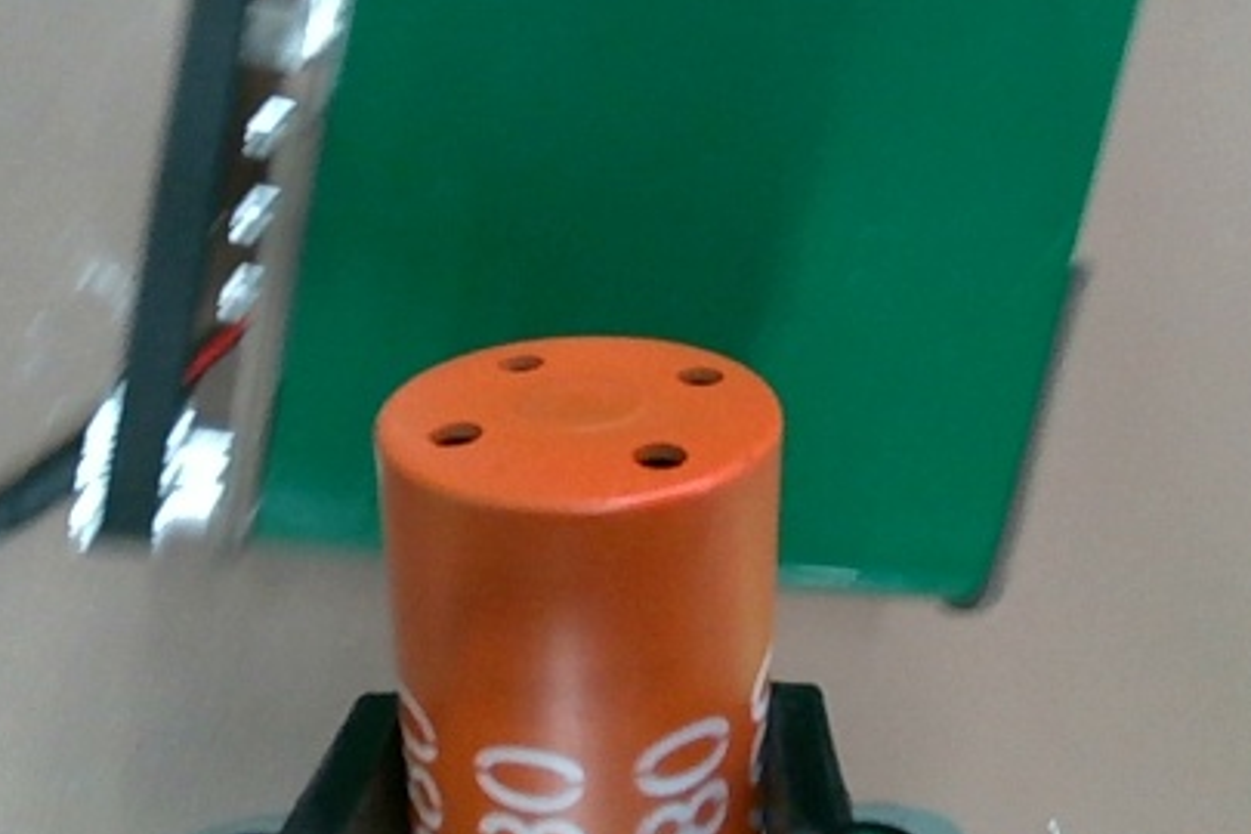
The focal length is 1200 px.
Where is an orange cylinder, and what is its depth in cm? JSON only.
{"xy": [576, 486], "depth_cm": 11.9}
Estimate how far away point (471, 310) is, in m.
0.21
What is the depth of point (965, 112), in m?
0.23
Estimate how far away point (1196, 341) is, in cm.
34.9
